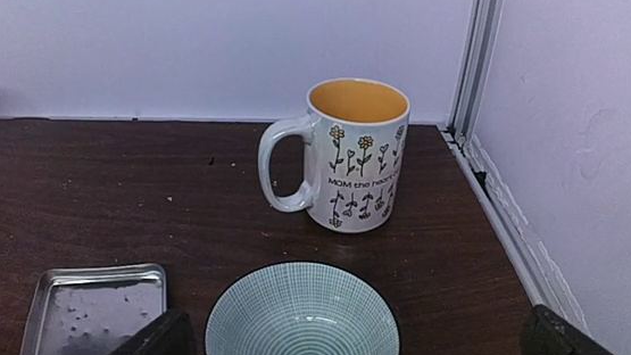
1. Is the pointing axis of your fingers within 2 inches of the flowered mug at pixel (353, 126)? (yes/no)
yes
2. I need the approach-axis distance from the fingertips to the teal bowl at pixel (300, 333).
Approx. 3.8 inches.
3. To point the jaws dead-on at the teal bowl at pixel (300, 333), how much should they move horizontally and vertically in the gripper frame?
Move the gripper 1.4 inches to the left and 5.2 inches down.
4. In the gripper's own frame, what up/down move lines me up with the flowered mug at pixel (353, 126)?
Go 1.0 inches down.
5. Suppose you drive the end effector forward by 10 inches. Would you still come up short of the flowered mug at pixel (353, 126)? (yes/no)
no
